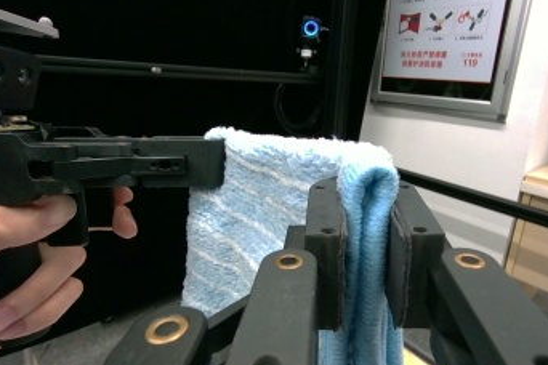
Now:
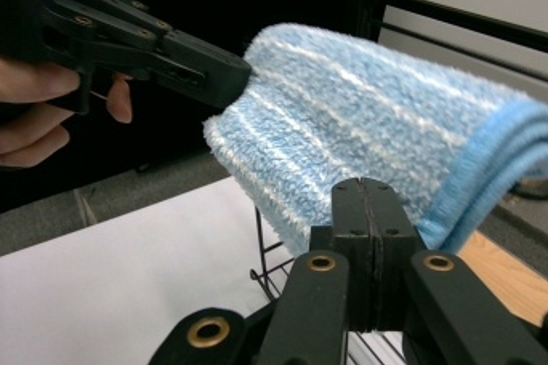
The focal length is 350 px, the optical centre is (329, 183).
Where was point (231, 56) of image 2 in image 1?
moved
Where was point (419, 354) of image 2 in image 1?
on the gripper
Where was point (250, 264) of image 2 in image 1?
out of view
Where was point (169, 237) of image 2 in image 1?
out of view
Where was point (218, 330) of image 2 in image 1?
on the gripper
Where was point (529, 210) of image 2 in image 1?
hidden
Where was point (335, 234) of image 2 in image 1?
on the gripper
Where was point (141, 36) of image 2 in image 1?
moved
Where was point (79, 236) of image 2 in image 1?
out of view
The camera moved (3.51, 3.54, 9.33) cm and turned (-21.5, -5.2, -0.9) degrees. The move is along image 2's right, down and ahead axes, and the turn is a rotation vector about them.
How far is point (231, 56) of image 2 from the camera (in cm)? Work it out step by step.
Match in image 1: it moved, so can't triangulate
Depth: about 16.9 cm
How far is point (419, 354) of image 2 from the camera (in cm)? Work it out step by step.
Match in image 1: it moves with the camera, so can't triangulate
Depth: about 7.1 cm
